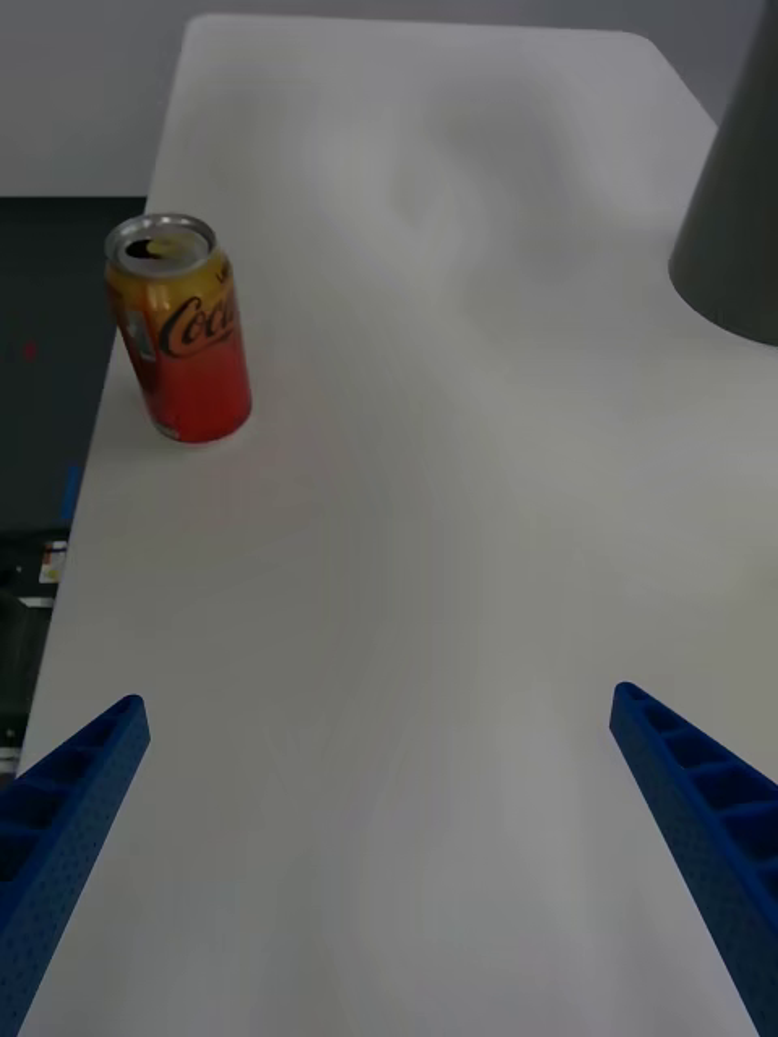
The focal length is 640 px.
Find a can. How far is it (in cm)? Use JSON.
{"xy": [180, 326], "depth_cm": 31.5}
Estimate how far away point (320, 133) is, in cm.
63.8
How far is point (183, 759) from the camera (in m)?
0.283
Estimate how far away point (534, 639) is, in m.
0.341
